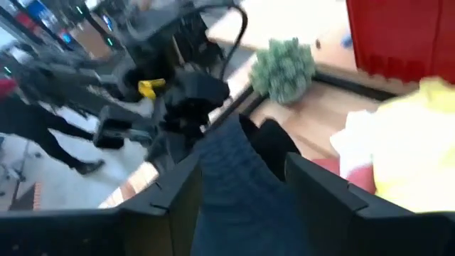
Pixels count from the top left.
If we only count the gripper's forward direction, how far is the yellow T-shirt at (414, 119) from the fingertips? -> Close to 20.3 centimetres.
How much left-right adjustment before the fingers are lined up with the yellow T-shirt at (414, 119)? -> Looks like 24.9 centimetres to the right.
